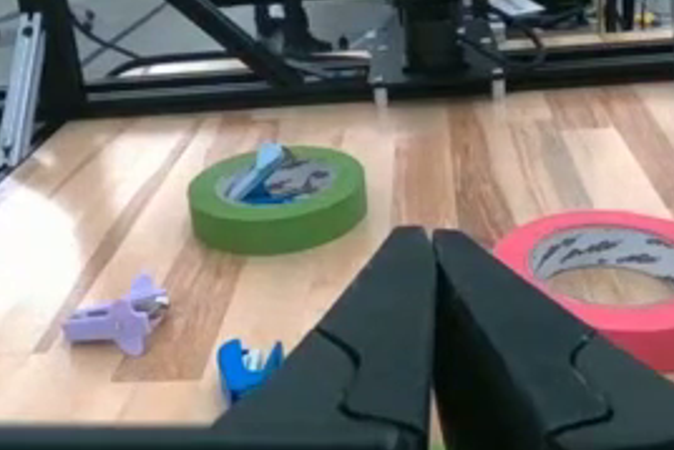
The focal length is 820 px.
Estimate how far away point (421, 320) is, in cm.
7.7
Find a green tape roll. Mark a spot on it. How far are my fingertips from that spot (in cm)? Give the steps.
Where the fingertips would meet: pixel (434, 260), depth ≈ 10.9 cm
Green tape roll: pixel (247, 230), depth ≈ 50.6 cm
Ahead = object depth − fingertip depth = 50.6 − 10.9 = 39.7 cm
Right of the fingertips ≈ -7.7 cm
Down from the fingertips ≈ 4.9 cm
Straight-line distance = √(ahead² + right² + down²) = √(39.7² + (-7.7)² + 4.9²) = 40.7 cm
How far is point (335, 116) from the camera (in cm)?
73.3
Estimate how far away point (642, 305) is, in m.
0.413
